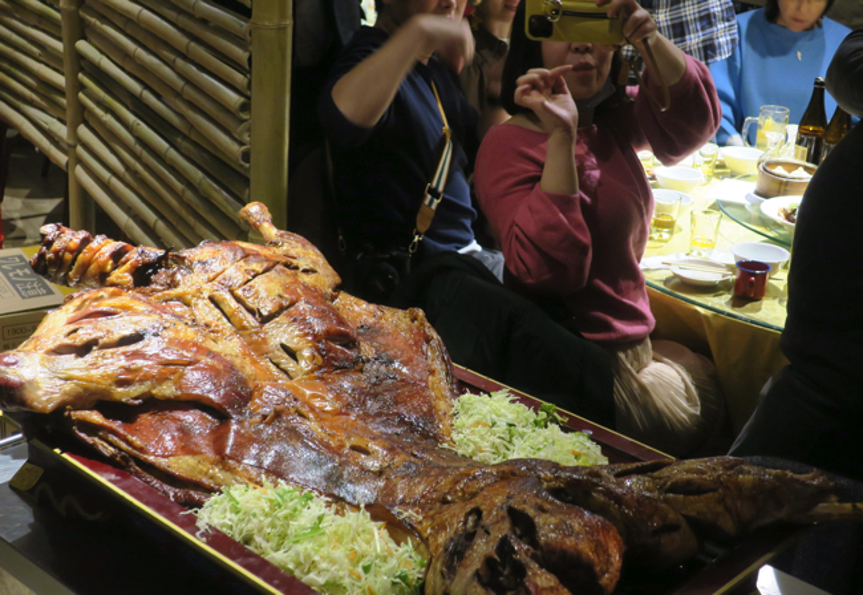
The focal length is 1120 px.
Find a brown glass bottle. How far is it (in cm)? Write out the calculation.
Location: (813, 124)
Edge pixels: (809, 161), (819, 77)
Size in pixels = √((819 − 809)² + (161 − 77)²) = 85 px
Real size ≈ 22.3 cm
Depth = focal length × real size ÷ size in pixels = 1120 × 22.3 ÷ 85 = 293.8 cm
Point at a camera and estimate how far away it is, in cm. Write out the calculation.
Location: (380, 274)
Edge pixels: (356, 292), (409, 253)
Size in pixels = √((409 − 356)² + (292 − 253)²) = 66 px
Real size ≈ 13.8 cm
Depth = focal length × real size ÷ size in pixels = 1120 × 13.8 ÷ 66 = 234.2 cm
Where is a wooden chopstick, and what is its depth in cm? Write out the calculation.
Location: (699, 267)
Edge pixels: (663, 262), (730, 271)
Size in pixels = √((730 − 663)² + (271 − 262)²) = 68 px
Real size ≈ 14.4 cm
Depth = focal length × real size ÷ size in pixels = 1120 × 14.4 ÷ 68 = 237.2 cm
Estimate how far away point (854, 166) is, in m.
1.762
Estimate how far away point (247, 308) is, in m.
1.820
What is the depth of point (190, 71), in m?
2.498
